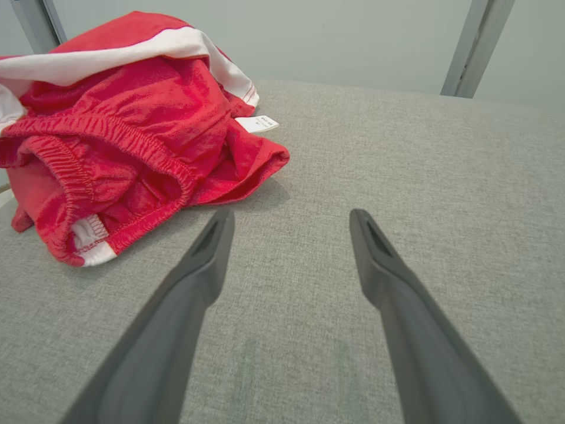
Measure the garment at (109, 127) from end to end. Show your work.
True size ≈ 21.6 cm
Opposite edges: (8, 174), (239, 69)
Apparent size = sqrt((239 - 8)^2 + (174 - 69)^2) = 254 px
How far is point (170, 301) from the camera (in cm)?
6.8
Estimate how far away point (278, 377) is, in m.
0.144
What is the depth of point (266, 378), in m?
0.143
